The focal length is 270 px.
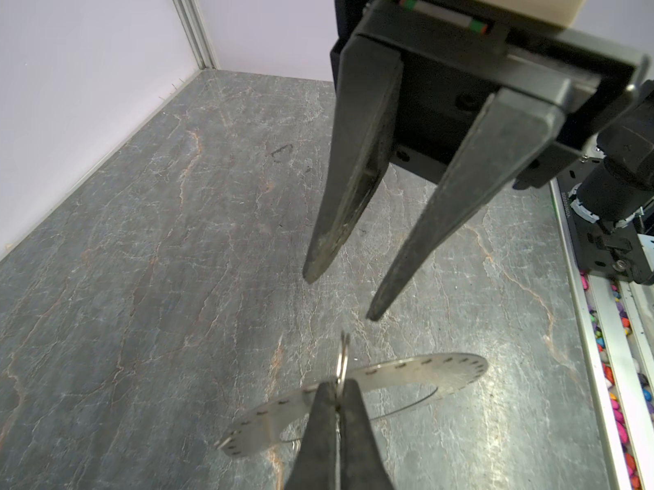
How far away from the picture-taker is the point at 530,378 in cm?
26.1

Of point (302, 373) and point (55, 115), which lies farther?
point (55, 115)

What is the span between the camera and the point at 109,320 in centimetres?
32.0

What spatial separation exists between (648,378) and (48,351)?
612mm

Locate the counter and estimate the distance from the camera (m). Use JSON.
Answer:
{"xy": [138, 263], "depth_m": 0.360}

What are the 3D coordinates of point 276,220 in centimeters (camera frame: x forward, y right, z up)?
(38.6, -7.0, 3.2)

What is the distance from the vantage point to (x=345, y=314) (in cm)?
30.6

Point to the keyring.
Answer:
[342,362]

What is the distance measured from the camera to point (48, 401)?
0.279 metres

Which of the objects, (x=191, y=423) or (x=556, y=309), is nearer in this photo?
(x=191, y=423)

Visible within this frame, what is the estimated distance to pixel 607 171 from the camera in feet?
1.031

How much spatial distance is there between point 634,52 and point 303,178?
37.4cm

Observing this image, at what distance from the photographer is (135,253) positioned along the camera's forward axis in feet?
1.212

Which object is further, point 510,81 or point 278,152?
point 278,152

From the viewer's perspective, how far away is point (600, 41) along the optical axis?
7.9 cm

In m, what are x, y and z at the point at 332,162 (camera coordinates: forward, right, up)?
(0.096, 0.002, 0.027)

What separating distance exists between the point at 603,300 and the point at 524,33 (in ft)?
1.151

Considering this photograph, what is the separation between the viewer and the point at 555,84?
78mm

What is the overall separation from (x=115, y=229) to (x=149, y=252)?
0.076 metres
